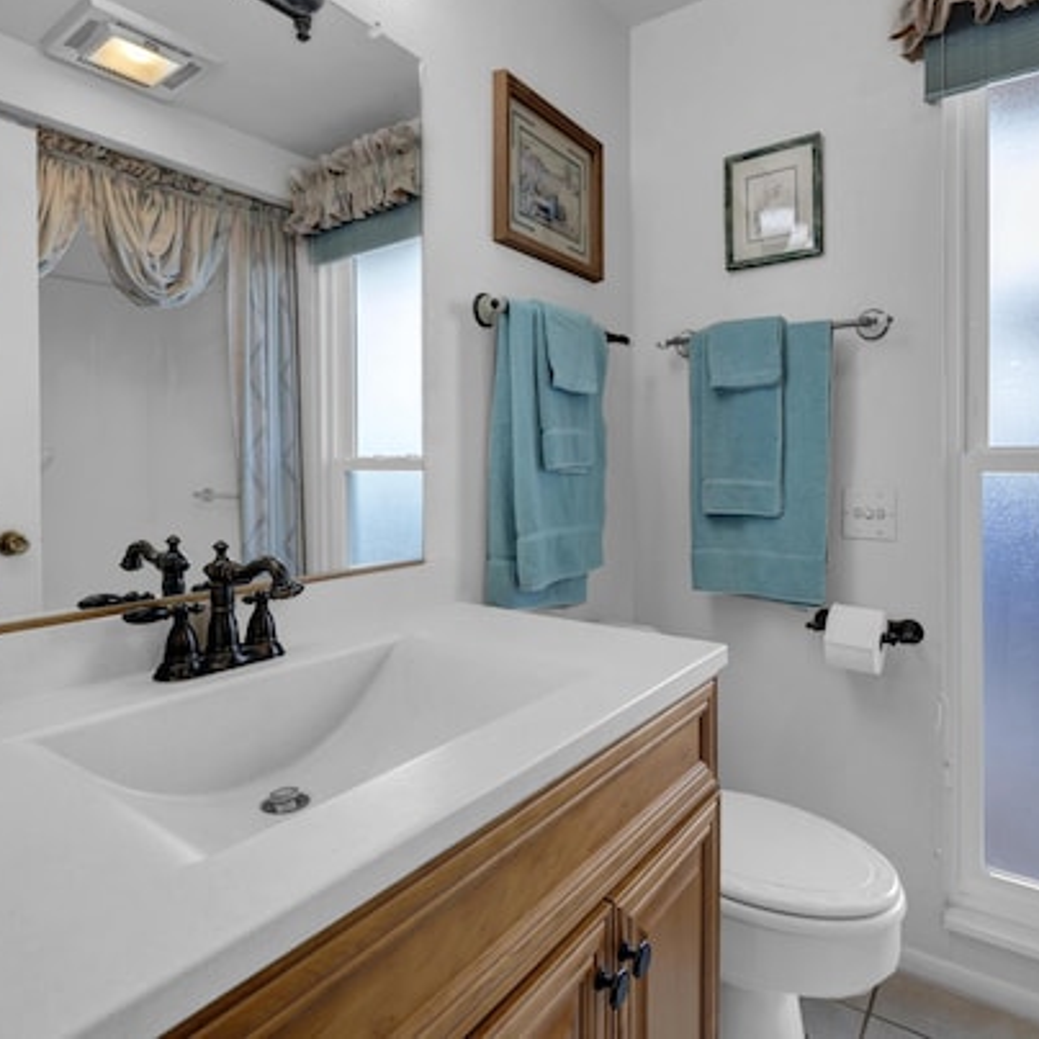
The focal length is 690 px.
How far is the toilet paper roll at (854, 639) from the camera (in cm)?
151.5
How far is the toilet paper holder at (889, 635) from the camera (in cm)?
153.7
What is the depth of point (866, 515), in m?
1.62
